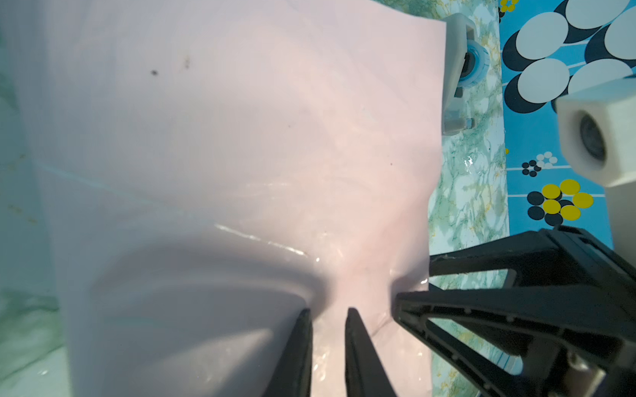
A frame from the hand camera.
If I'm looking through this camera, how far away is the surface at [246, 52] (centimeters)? 7 cm
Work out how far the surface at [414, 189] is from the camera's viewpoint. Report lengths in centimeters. 12 cm
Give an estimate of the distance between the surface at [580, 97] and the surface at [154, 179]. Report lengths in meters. 0.16 m
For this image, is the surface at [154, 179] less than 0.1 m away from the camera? yes
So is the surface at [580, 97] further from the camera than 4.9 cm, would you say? yes
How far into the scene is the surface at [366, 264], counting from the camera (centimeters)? 11 cm
